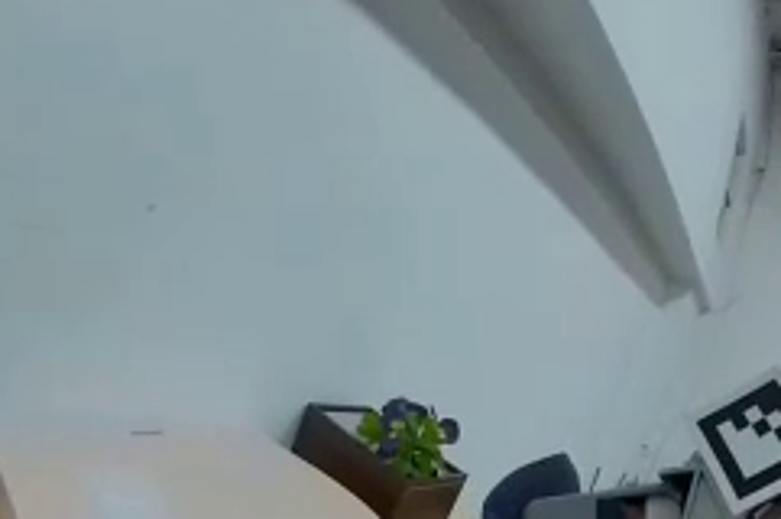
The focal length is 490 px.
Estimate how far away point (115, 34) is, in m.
0.368
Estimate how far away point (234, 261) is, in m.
0.521
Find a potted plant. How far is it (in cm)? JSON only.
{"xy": [387, 458], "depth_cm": 56.4}
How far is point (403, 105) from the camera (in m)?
0.604
